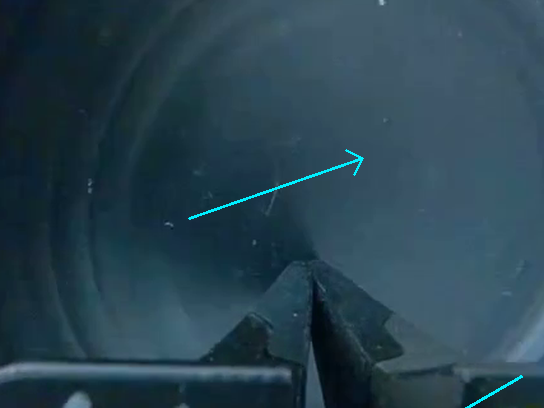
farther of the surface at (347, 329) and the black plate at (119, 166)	the black plate at (119, 166)
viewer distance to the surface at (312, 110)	4.2 inches
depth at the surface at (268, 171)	4.3 inches
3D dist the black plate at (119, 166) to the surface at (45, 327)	1.8 inches
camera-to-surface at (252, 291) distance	4.5 inches
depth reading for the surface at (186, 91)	4.0 inches
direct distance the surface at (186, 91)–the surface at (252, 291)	2.2 inches
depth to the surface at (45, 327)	4.1 inches
